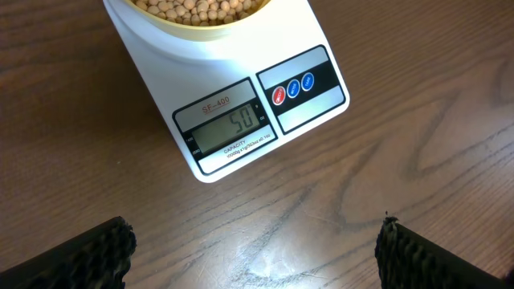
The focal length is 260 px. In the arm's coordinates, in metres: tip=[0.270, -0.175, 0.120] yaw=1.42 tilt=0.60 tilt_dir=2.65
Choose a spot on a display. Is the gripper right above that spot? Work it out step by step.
Display: at (229, 128)
Where the gripper would land: (224, 200)
Error right in the image ≈ 0.001 m
Error up in the image ≈ 0.058 m
Image right, in the arm's axes = (cos(yaw), sin(yaw)) = (cos(1.42), sin(1.42)) = (0.150, 0.989)
Image up, in the arm's axes = (-sin(yaw), cos(yaw)) = (-0.989, 0.150)
Move = error right × image right + error up × image up = 0.001 × (0.150, 0.989) + 0.058 × (-0.989, 0.150) = (-0.057, 0.010) m
Target = tip + move = (0.270, -0.175) + (-0.057, 0.010) = (0.213, -0.165) m
Length of the move = √((-0.057)² + 0.010²) = 0.058 m
Lined up (within 0.02 m)? 0.058 ≥ 0.02, so no
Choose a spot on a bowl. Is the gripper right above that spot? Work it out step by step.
Bowl: at (189, 22)
Where the gripper would land: (224, 200)
Error right in the image ≈ -0.030 m
Error up in the image ≈ 0.118 m
Image right, in the arm's axes = (cos(yaw), sin(yaw)) = (cos(1.42), sin(1.42)) = (0.150, 0.989)
Image up, in the arm's axes = (-sin(yaw), cos(yaw)) = (-0.989, 0.150)
Move = error right × image right + error up × image up = -0.030 × (0.150, 0.989) + 0.118 × (-0.989, 0.150) = (-0.121, -0.012) m
Target = tip + move = (0.270, -0.175) + (-0.121, -0.012) = (0.149, -0.187) m
Length of the move = √((-0.121)² + (-0.012)²) = 0.122 m
Lined up (within 0.02 m)? 0.122 ≥ 0.02, so no
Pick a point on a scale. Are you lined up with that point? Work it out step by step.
Scale: at (229, 76)
Where the gripper would land: (224, 200)
Error right in the image ≈ -0.001 m
Error up in the image ≈ 0.097 m
Image right, in the arm's axes = (cos(yaw), sin(yaw)) = (cos(1.42), sin(1.42)) = (0.150, 0.989)
Image up, in the arm's axes = (-sin(yaw), cos(yaw)) = (-0.989, 0.150)
Move = error right × image right + error up × image up = -0.001 × (0.150, 0.989) + 0.097 × (-0.989, 0.150) = (-0.096, 0.014) m
Target = tip + move = (0.270, -0.175) + (-0.096, 0.014) = (0.174, -0.161) m
Length of the move = √((-0.096)² + 0.014²) = 0.097 m
Lined up (within 0.02 m)? 0.097 ≥ 0.02, so no
